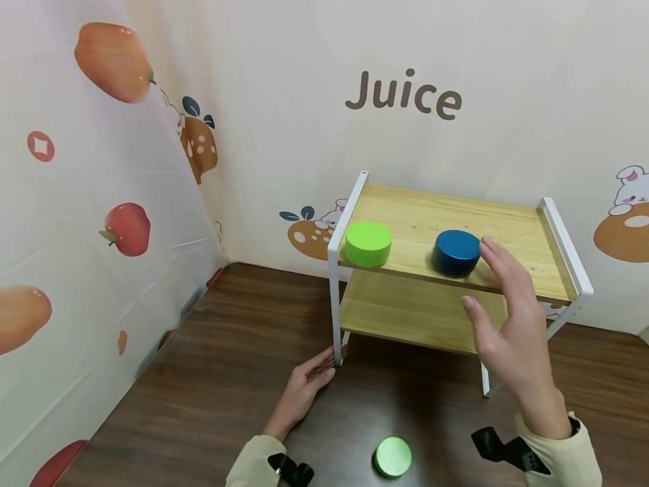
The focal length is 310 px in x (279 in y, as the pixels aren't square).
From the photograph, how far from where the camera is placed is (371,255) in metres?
0.363

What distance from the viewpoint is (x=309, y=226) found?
2.062 ft

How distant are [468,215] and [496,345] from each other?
0.230m

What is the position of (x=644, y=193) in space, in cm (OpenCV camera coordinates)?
(48.6, -8.4, 42.1)

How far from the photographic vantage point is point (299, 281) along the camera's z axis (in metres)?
0.764

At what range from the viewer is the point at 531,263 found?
1.200 ft

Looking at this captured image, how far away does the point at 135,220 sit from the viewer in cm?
55.4

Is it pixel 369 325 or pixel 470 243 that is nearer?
pixel 470 243

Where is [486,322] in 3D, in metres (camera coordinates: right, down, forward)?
(0.162, 0.088, 0.296)

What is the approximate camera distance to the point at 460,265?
13.24 inches

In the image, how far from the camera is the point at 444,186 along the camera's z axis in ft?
1.634

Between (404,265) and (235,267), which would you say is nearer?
(404,265)

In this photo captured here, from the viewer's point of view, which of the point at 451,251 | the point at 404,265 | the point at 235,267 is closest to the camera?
the point at 451,251

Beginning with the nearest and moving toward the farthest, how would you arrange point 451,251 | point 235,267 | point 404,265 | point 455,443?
point 451,251 → point 404,265 → point 455,443 → point 235,267

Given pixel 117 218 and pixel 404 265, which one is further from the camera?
pixel 117 218

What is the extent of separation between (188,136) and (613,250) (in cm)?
77.4

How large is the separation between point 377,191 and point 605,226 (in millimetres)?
393

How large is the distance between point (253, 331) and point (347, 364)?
0.206m

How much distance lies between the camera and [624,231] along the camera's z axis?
46.5 cm

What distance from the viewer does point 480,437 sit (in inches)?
12.63

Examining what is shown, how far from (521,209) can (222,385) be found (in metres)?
0.609

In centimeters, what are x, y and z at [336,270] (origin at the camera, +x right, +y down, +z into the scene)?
(1.5, 3.7, 38.6)

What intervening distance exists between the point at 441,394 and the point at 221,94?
660 millimetres
